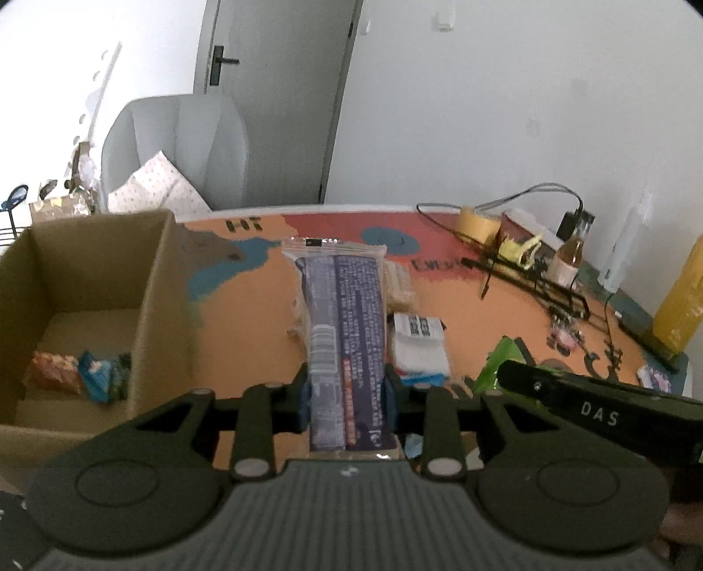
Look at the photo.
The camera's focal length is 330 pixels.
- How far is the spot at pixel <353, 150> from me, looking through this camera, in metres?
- Roughly 1.752 metres.
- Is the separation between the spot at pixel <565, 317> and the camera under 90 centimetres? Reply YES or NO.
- YES
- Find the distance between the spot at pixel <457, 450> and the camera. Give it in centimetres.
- 6.5 centimetres.
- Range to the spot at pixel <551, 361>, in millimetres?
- About 332 millimetres from the camera.
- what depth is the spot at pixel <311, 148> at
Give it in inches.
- 75.8 inches from the camera.
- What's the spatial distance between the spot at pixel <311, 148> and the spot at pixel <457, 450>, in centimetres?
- 208.4 centimetres
